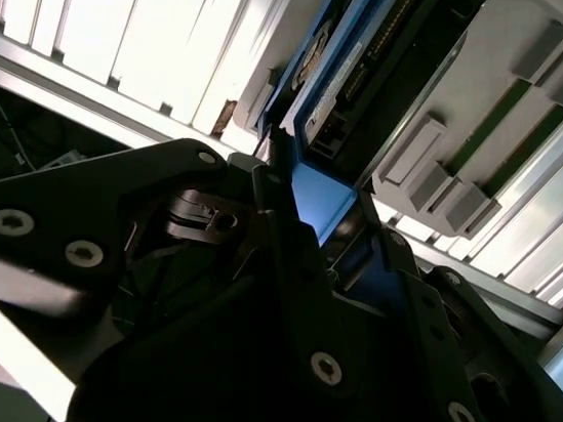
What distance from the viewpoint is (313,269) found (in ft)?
0.280

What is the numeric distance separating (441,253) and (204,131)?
224mm

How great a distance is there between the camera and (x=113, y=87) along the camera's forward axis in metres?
0.285

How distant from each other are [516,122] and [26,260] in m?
0.306

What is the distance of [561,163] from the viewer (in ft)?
1.007

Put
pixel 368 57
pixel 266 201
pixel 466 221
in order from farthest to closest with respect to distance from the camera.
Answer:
pixel 466 221
pixel 368 57
pixel 266 201

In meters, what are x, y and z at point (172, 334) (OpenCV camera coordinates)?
(-0.018, 0.020, 0.067)

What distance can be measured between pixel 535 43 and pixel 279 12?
0.165m

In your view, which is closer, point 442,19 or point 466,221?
point 442,19

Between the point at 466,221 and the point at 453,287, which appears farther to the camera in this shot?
the point at 466,221

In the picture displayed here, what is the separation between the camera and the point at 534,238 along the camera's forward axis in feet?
1.121

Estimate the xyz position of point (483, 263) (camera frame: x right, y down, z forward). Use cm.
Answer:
(17.7, 4.6, 35.6)

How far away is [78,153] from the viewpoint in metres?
1.206

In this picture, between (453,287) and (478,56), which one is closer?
(453,287)

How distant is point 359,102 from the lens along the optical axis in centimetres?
12.8

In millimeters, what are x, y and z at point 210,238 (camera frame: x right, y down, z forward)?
(-19, 7, 107)

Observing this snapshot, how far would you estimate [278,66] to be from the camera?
268 millimetres

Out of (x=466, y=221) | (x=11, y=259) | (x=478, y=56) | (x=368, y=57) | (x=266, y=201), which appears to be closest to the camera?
(x=11, y=259)

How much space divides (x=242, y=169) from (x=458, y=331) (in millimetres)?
73

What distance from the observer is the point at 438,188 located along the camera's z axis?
0.286 m

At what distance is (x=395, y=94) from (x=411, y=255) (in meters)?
0.050

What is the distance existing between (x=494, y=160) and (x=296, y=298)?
0.894 feet

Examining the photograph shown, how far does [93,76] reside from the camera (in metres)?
0.279
